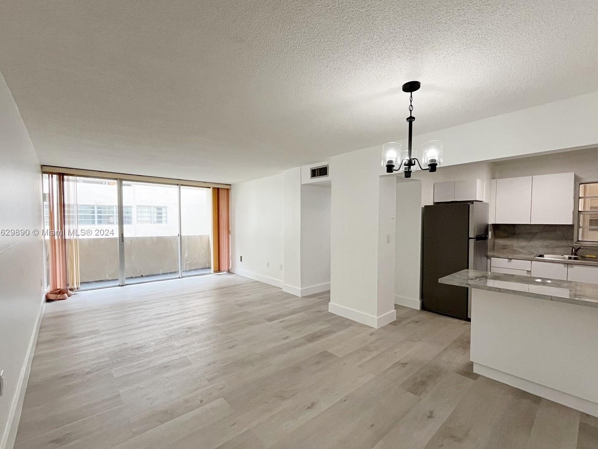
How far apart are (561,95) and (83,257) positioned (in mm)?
8123

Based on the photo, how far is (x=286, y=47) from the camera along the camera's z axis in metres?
1.63

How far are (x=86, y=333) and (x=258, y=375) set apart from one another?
8.71 feet

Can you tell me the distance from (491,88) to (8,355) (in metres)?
3.99

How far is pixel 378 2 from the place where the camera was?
1.27 m

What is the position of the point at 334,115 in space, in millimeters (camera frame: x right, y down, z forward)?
(347, -1056, 2626)

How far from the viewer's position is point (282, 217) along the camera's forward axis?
6011 millimetres

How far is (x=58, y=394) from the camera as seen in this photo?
7.61 feet

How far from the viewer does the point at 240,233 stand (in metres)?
7.47

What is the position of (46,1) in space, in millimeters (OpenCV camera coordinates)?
(-1173, -1037, 1343)

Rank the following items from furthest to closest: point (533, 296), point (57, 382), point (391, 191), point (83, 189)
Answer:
point (83, 189) > point (391, 191) > point (57, 382) > point (533, 296)

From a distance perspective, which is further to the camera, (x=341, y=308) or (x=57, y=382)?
(x=341, y=308)

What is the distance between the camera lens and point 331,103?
2.38 meters

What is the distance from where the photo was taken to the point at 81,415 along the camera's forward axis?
2062mm

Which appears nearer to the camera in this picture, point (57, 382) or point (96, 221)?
point (57, 382)

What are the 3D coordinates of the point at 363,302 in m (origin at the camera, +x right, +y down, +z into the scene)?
(0.95, 1.13, 3.82)

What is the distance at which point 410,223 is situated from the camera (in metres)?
4.58

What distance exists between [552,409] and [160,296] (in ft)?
19.2

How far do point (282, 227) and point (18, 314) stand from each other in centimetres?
424

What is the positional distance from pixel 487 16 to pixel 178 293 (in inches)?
237

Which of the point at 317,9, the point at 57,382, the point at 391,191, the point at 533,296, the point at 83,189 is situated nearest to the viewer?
the point at 317,9

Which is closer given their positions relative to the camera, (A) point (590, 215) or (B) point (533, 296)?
(B) point (533, 296)

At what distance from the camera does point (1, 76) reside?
1989mm
